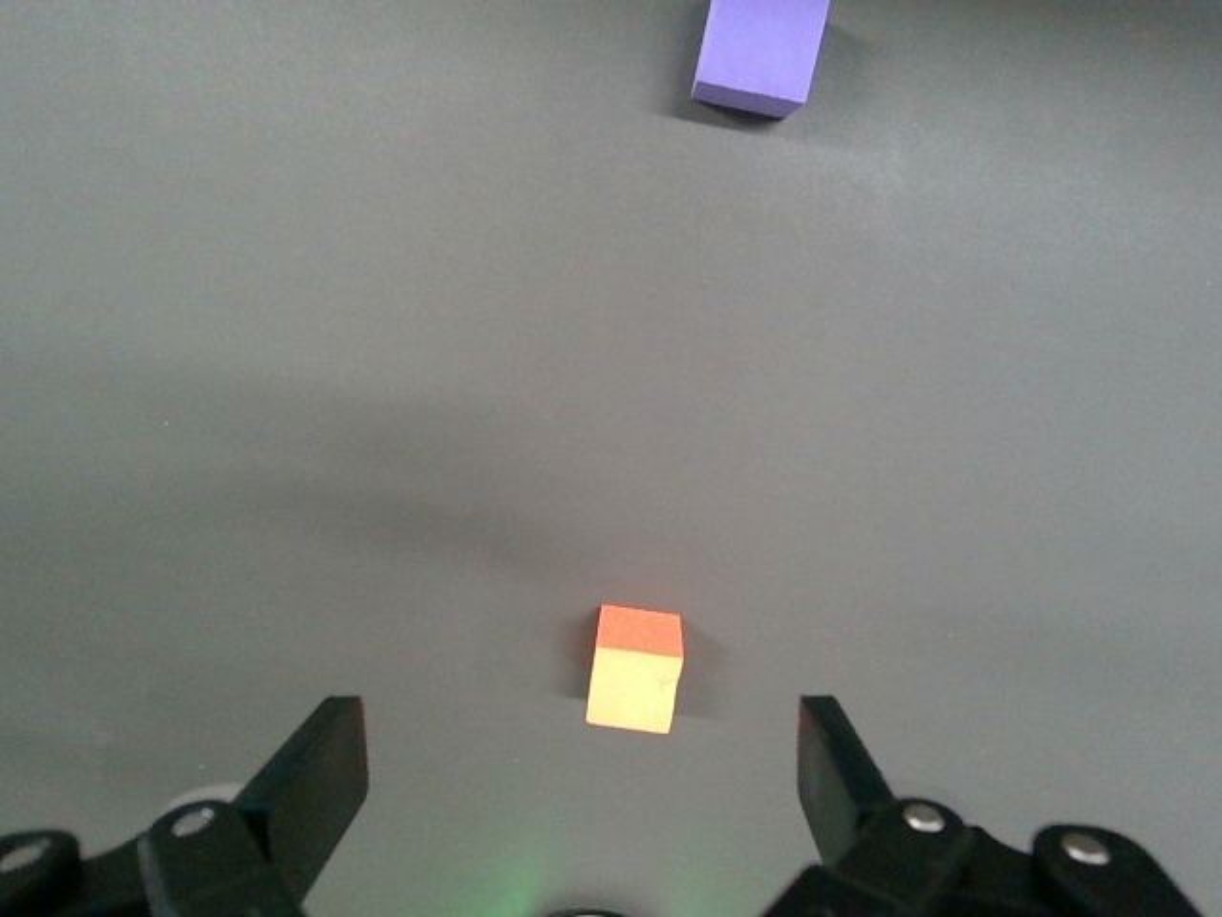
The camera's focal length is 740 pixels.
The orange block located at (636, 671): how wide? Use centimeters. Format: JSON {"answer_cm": 6.3}
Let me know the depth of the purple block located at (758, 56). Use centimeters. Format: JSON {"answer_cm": 40.4}
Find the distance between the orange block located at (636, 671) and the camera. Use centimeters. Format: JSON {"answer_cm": 50.9}
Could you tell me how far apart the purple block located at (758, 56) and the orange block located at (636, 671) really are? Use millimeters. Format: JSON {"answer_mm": 388}
